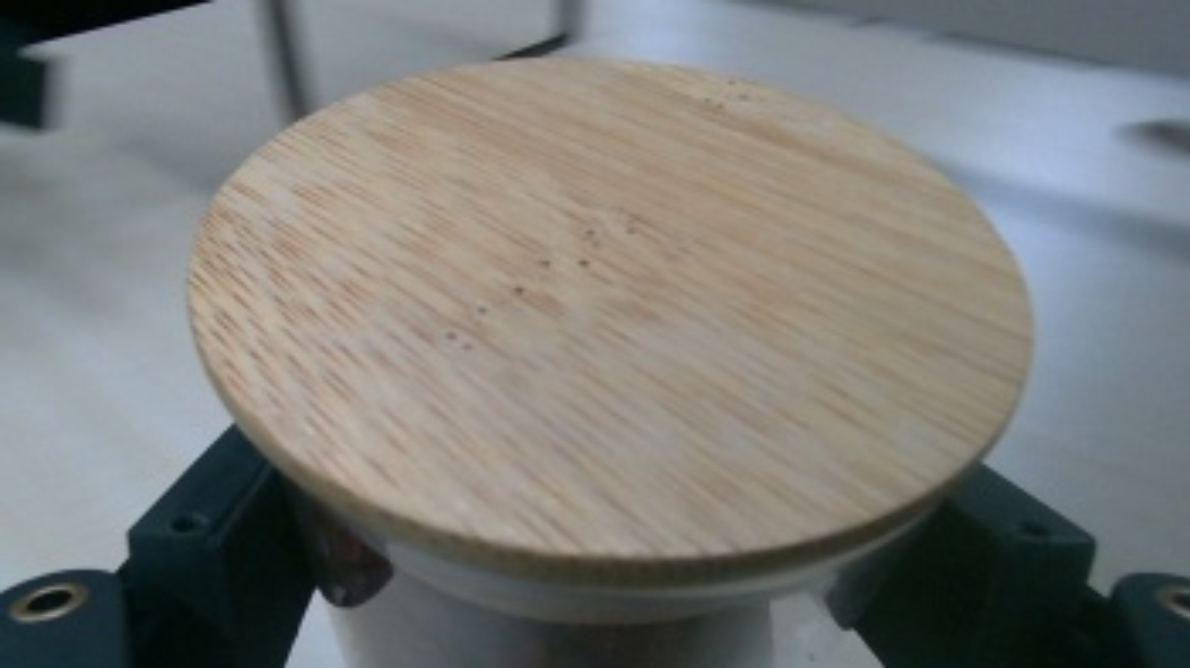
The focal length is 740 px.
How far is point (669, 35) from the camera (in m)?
0.57
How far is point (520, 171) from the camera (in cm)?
8.1
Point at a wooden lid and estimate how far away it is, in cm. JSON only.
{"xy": [615, 313], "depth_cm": 6.5}
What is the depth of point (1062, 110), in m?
0.46
